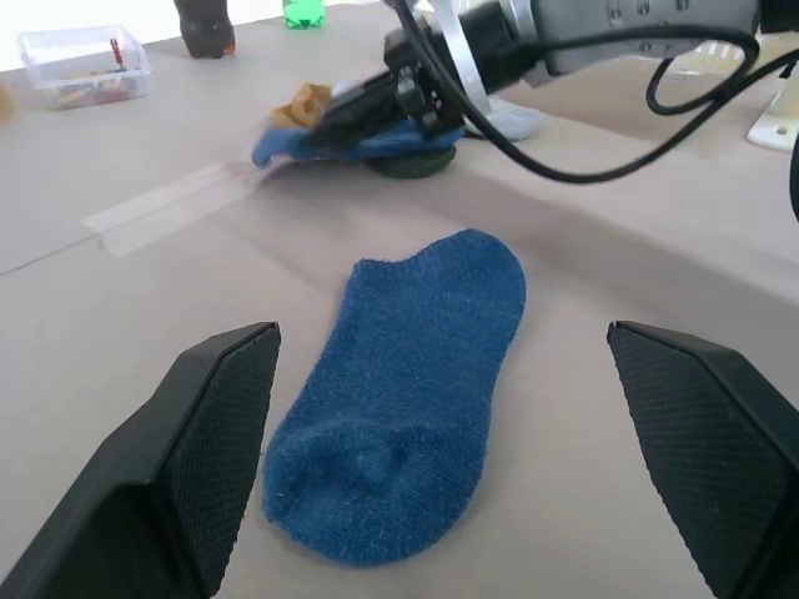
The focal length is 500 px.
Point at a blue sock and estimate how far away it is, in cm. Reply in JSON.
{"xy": [372, 464], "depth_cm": 16.5}
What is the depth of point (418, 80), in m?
0.287
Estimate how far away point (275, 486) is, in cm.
16.0
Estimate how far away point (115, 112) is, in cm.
46.4
